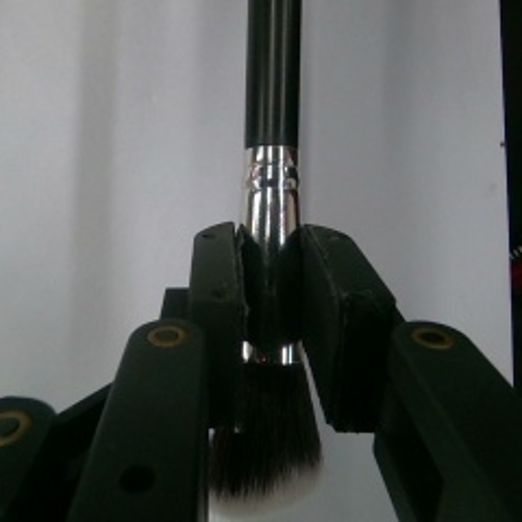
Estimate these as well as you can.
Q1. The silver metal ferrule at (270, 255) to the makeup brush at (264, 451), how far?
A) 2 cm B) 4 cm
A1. B

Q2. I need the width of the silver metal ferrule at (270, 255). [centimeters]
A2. 1 cm

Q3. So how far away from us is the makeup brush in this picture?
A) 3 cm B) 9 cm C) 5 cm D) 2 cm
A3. B

